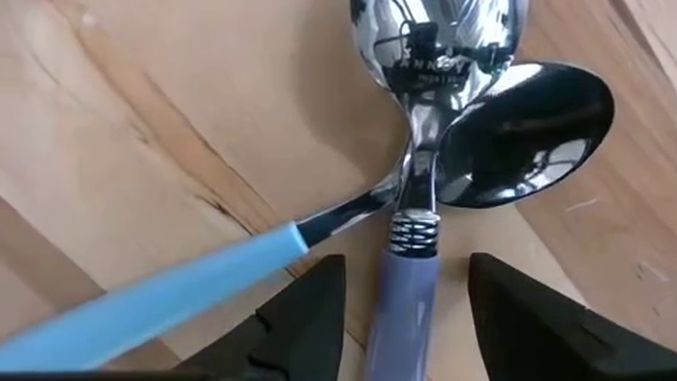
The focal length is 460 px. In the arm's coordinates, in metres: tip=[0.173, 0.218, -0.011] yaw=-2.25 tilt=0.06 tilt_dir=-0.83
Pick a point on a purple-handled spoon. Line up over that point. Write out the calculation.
Purple-handled spoon: at (395, 329)
Where the gripper would land: (409, 273)
Error right in the picture ≈ -0.003 m
Error up in the picture ≈ -0.012 m
Picture right, in the arm's axes = (cos(yaw), sin(yaw)) = (cos(-2.25), sin(-2.25)) = (-0.628, -0.778)
Picture up, in the arm's axes = (-sin(yaw), cos(yaw)) = (0.778, -0.628)
Move = error right * picture right + error up * picture up = -0.003 * (-0.628, -0.778) + (-0.012) * (0.778, -0.628) = (-0.007, 0.010) m
Goal = tip + move = (0.173, 0.218) + (-0.007, 0.010) = (0.166, 0.228) m
Length of the move = sqrt((-0.007)^2 + 0.010^2) = 0.012 m
Lined up to begin with (within 0.02 m)? 0.012 < 0.02, so yes
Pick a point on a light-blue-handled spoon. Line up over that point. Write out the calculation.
Light-blue-handled spoon: at (147, 301)
Where the gripper would land: (409, 273)
Error right in the picture ≈ -0.061 m
Error up in the picture ≈ -0.006 m
Picture right, in the arm's axes = (cos(yaw), sin(yaw)) = (cos(-2.25), sin(-2.25)) = (-0.628, -0.778)
Picture up, in the arm's axes = (-sin(yaw), cos(yaw)) = (0.778, -0.628)
Move = error right * picture right + error up * picture up = -0.061 * (-0.628, -0.778) + (-0.006) * (0.778, -0.628) = (0.034, 0.051) m
Goal = tip + move = (0.173, 0.218) + (0.034, 0.051) = (0.207, 0.269) m
Length of the move = sqrt(0.034^2 + 0.051^2) = 0.061 m
Lined up to begin with (within 0.02 m)? 0.061 >= 0.02, so no
